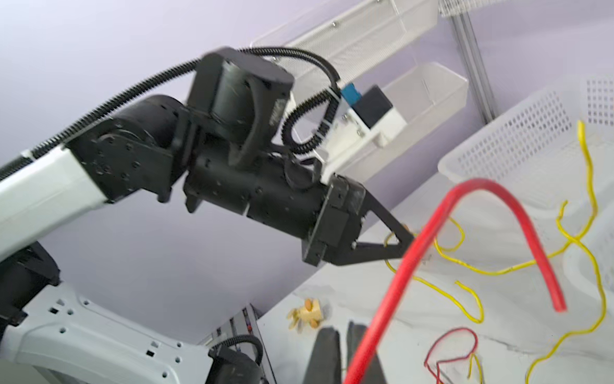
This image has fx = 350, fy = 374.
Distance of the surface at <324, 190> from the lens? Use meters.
around 0.297 m
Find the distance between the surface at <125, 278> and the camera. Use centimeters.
around 69.9 cm
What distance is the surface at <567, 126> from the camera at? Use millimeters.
around 641 mm
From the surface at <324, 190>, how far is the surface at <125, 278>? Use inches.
around 21.5 in
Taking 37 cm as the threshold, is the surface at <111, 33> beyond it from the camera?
yes
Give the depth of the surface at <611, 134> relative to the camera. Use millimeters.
around 579 mm
